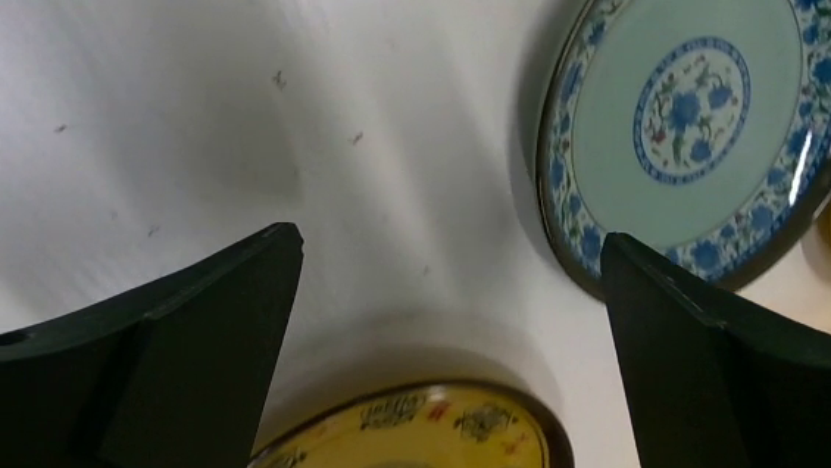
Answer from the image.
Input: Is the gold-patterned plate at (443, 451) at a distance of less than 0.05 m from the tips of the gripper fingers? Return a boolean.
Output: False
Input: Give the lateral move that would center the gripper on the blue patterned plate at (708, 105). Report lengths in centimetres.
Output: 9.3 cm right
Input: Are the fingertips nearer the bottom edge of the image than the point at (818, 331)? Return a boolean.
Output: False
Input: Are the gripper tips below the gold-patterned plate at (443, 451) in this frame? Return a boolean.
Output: False
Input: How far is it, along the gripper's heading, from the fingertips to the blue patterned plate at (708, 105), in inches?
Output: 2.9 in
